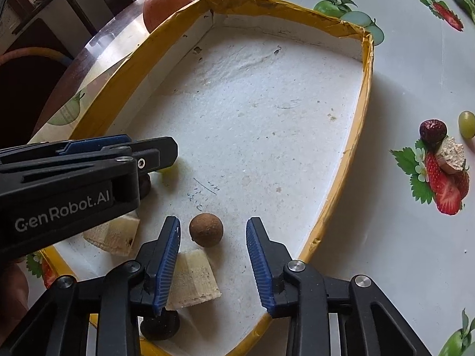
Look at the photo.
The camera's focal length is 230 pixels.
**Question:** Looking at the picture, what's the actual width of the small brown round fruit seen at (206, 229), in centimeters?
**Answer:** Close to 2.0 cm.

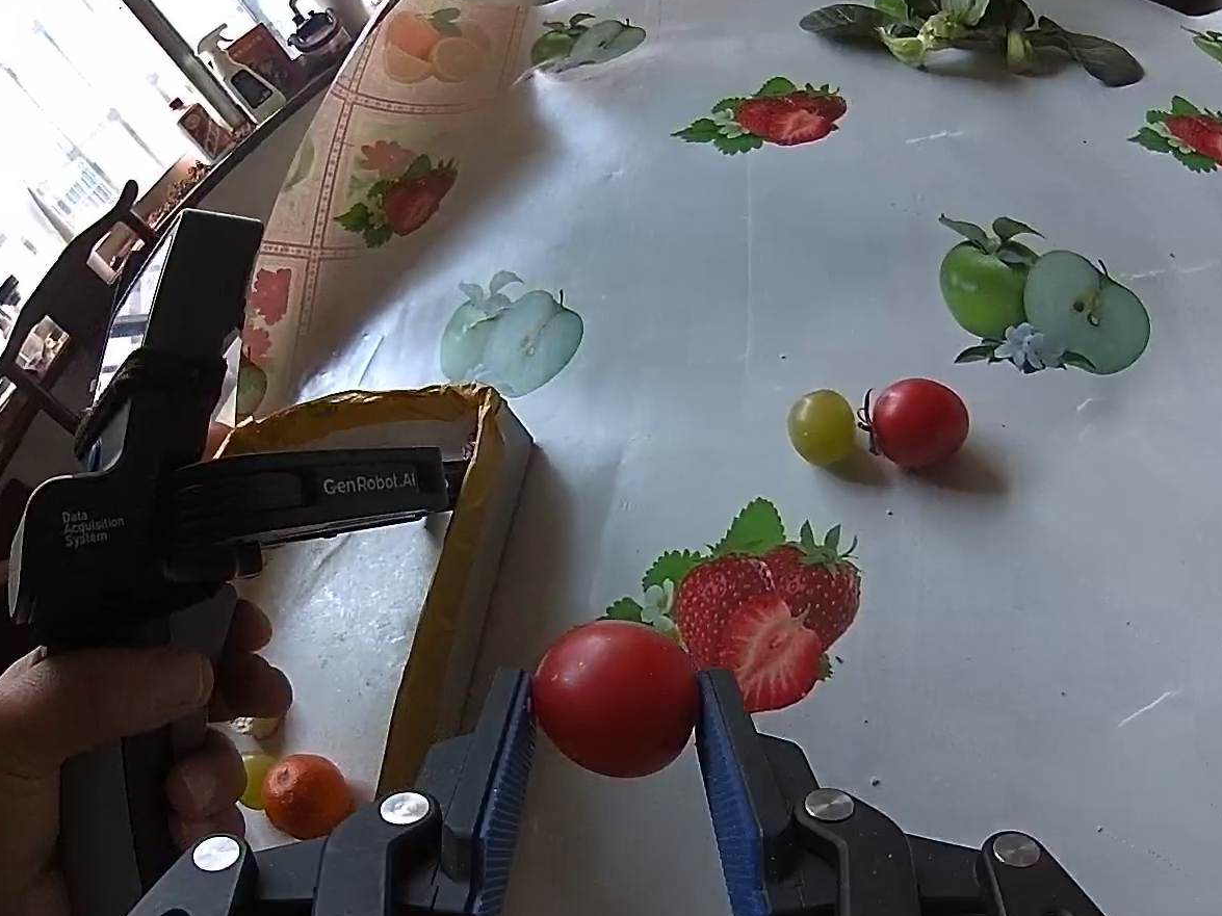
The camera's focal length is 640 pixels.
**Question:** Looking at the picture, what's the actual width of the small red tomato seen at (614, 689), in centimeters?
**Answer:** Close to 3.0 cm.

